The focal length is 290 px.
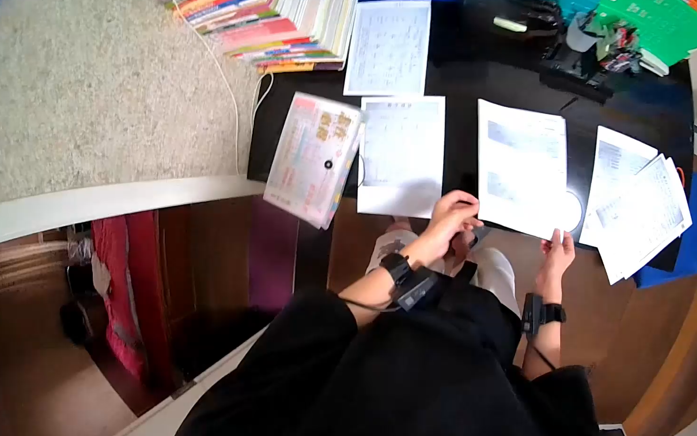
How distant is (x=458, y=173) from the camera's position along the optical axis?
129.1cm

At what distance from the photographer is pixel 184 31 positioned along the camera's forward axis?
0.51 metres

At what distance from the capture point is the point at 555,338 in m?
0.37

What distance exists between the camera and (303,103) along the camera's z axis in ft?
2.46

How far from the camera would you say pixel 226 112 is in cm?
74.5

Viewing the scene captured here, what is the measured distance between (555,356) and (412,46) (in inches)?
29.62

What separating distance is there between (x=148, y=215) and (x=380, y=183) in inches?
70.36

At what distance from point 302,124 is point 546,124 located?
62.3 centimetres

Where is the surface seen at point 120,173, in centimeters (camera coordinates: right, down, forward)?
(-50.2, -10.2, 48.2)

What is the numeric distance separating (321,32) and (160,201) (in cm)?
55.8

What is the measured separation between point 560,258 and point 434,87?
101.8cm

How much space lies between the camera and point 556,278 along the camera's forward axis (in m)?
0.42

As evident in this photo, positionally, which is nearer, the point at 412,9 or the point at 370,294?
the point at 370,294

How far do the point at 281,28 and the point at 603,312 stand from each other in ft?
6.06

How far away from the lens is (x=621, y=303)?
987 millimetres

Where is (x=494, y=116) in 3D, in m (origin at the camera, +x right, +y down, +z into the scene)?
(0.316, -0.229, 0.552)

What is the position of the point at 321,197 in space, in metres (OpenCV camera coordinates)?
(-0.071, -0.054, 0.762)

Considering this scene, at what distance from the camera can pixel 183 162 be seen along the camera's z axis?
64.6 centimetres

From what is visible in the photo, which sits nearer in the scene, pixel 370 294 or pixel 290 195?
pixel 370 294

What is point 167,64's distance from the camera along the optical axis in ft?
1.66
